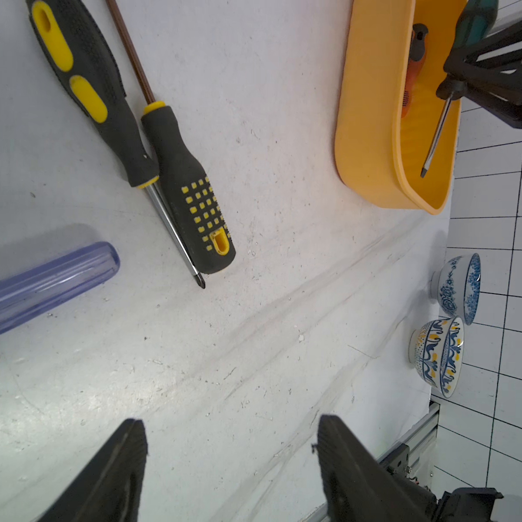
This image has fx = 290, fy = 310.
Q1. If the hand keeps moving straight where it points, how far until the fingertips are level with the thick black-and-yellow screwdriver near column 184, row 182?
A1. That'd be 9.9 centimeters.

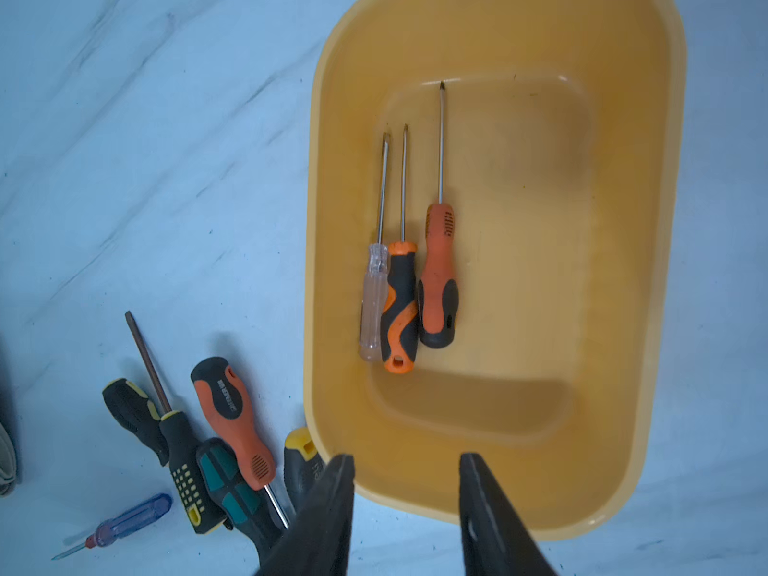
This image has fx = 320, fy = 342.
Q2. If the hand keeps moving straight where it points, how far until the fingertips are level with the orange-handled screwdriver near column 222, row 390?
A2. That'd be 12.1 centimeters.

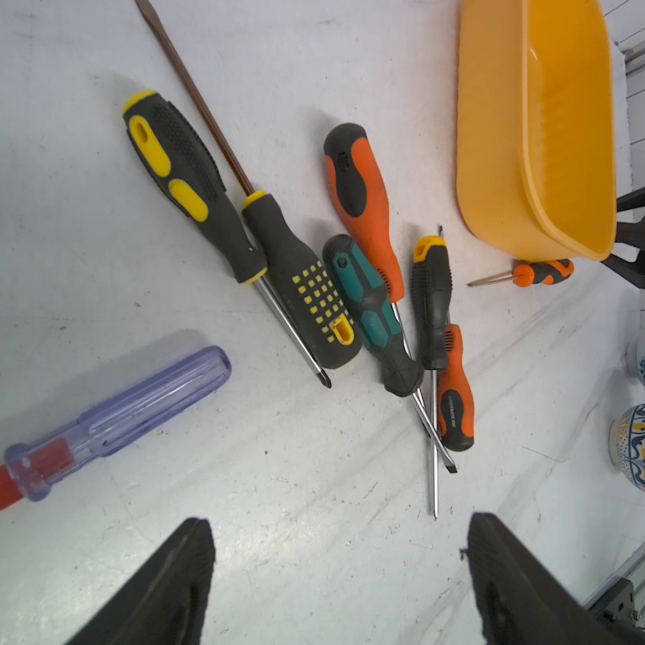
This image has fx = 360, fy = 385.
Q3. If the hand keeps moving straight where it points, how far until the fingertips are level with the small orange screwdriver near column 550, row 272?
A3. That'd be 26.4 centimeters.

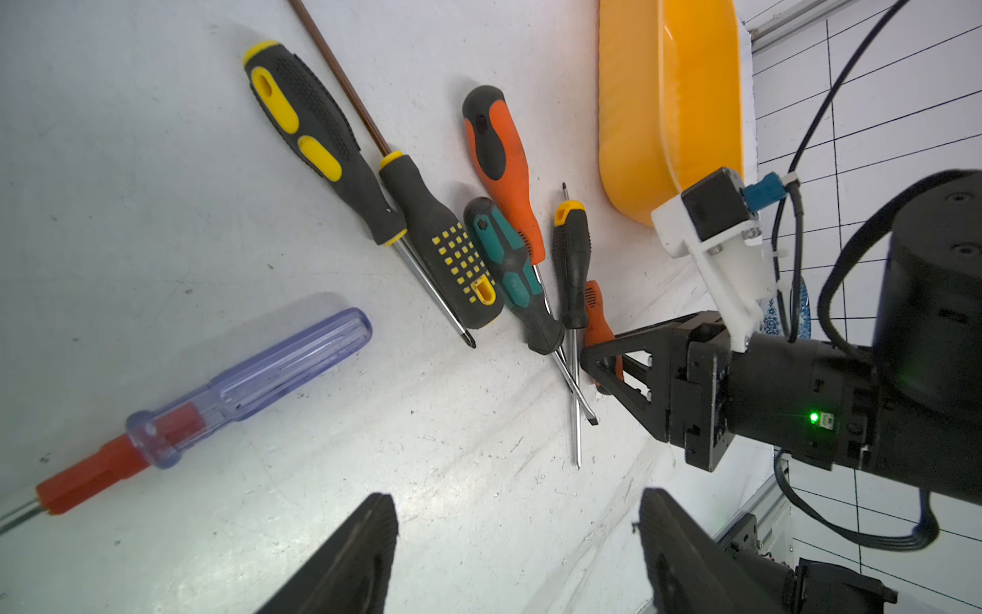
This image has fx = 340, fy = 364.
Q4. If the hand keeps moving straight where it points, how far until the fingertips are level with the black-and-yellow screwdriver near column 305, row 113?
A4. That'd be 9.2 centimeters.

